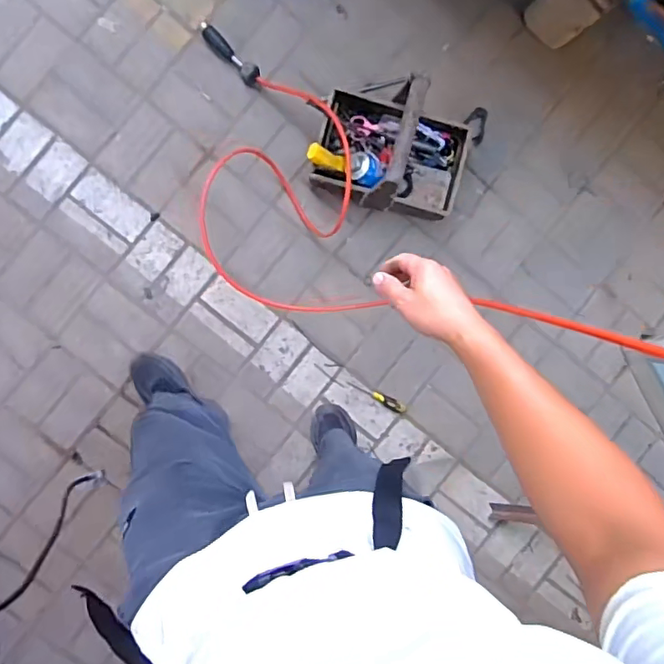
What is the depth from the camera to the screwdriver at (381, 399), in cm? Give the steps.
Edge pixels: (351, 383), (401, 414)
Real size across the line of sight ~ 15.3 cm
Size in the image = sqrt((401 - 351)**2 + (414 - 383)**2) = 59 px
Focal length ~ 540 px
Distance = focal length * real size / size in the image = 540 * 15.3 / 59 = 140.0 cm
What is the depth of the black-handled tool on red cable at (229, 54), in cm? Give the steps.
Edge pixels: (200, 24), (257, 81)
Real size across the line of sight ~ 19.3 cm
Size in the image = sqrt((257 - 200)**2 + (81 - 24)**2) = 81 px
Distance = focal length * real size / size in the image = 540 * 19.3 / 81 = 128.7 cm
